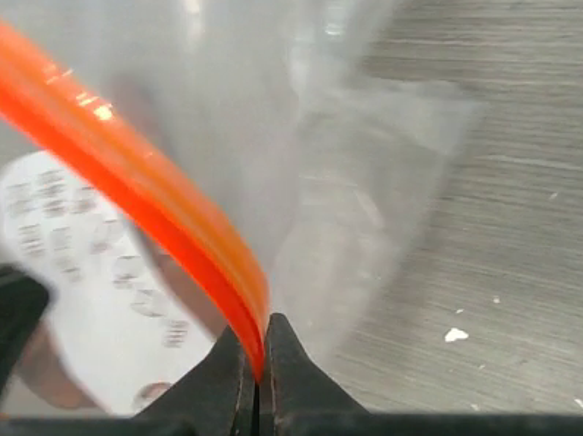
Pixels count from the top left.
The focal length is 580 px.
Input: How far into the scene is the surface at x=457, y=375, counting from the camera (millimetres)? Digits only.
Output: 293
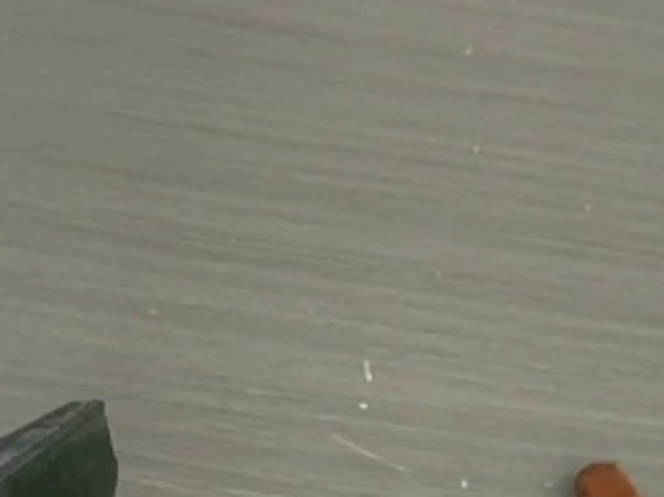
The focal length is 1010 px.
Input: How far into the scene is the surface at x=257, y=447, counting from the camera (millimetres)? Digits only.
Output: 426
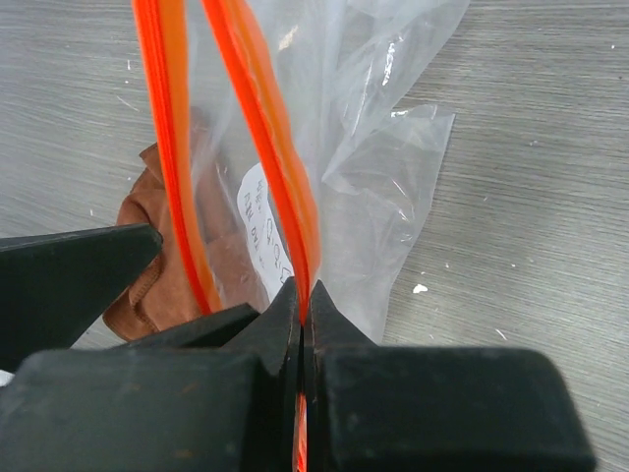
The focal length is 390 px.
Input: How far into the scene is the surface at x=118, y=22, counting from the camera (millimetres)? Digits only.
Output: 408
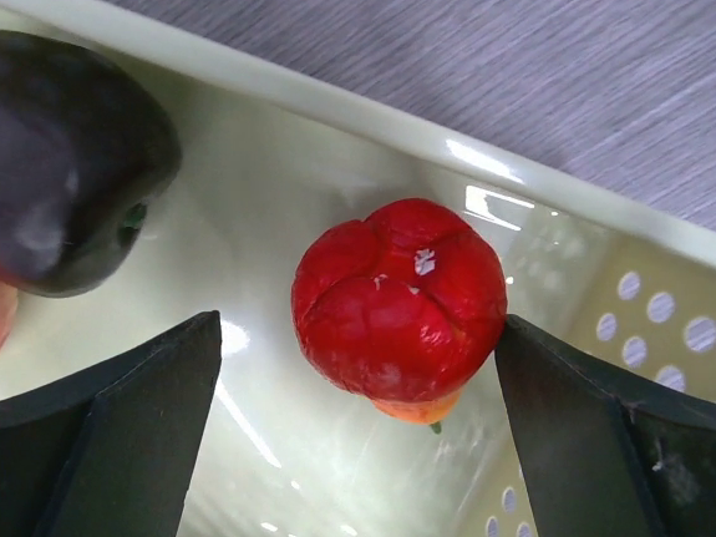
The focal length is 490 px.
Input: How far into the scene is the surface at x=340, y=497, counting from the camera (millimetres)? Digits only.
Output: 203
